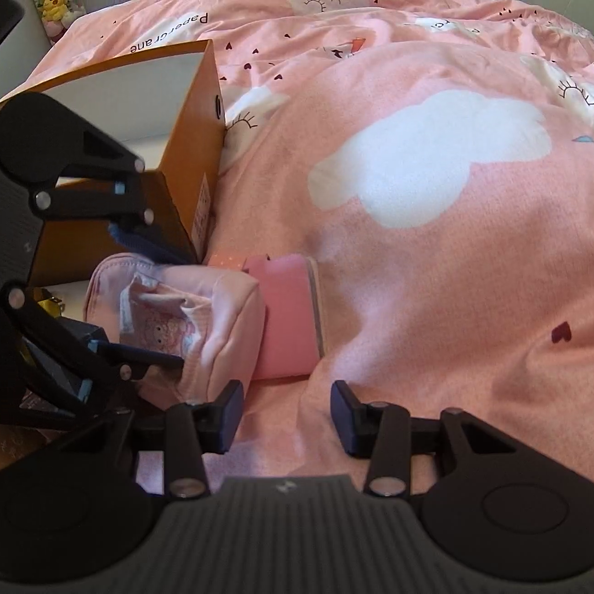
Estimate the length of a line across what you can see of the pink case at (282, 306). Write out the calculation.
Real size ~ 7.0 cm
Endpoints: (278, 257), (289, 378)
Apparent size = sqrt((289 - 278)**2 + (378 - 257)**2) = 121 px
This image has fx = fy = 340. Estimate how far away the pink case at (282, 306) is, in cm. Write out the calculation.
Distance = focal length * real size / apparent size = 340 * 7.0 / 121 = 19.7 cm
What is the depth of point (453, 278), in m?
0.129
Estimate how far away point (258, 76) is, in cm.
35.4
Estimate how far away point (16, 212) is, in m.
0.097
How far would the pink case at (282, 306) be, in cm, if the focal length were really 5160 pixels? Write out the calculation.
Distance = focal length * real size / apparent size = 5160 * 7.0 / 121 = 298.5 cm
